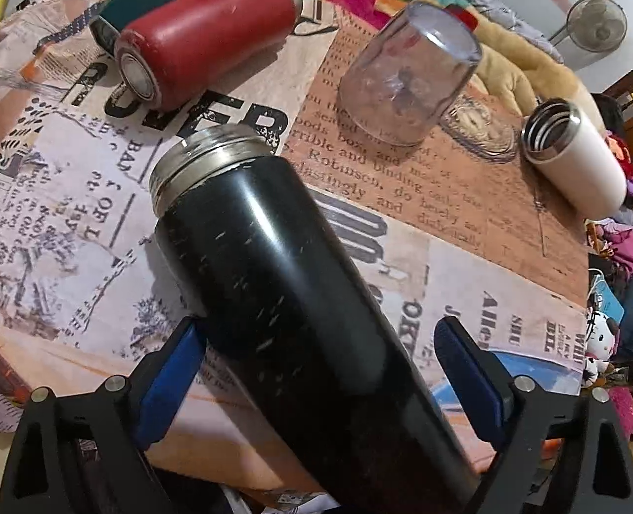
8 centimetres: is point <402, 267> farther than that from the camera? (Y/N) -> Y.
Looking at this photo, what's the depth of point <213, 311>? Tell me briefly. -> Estimated at 9.5 centimetres.
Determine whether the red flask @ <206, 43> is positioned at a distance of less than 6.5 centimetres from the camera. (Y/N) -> N.
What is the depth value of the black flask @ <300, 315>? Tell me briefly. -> It's roughly 9.1 centimetres from the lens.
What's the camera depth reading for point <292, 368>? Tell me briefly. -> I'd say 9.1 centimetres.
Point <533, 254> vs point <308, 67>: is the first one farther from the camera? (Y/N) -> Y.
